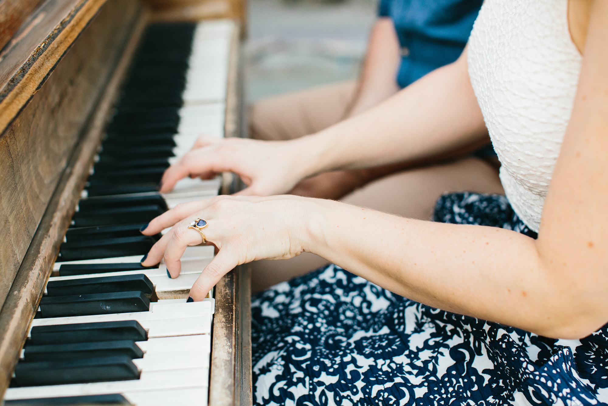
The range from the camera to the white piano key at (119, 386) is 383 millimeters.
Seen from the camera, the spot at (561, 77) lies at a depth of 391 millimeters.
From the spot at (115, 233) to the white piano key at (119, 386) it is 159 millimeters.
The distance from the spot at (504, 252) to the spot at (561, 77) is 128 millimeters.
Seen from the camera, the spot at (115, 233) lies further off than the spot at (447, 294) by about 91 millimeters.
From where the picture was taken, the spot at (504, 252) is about 393 millimeters away.
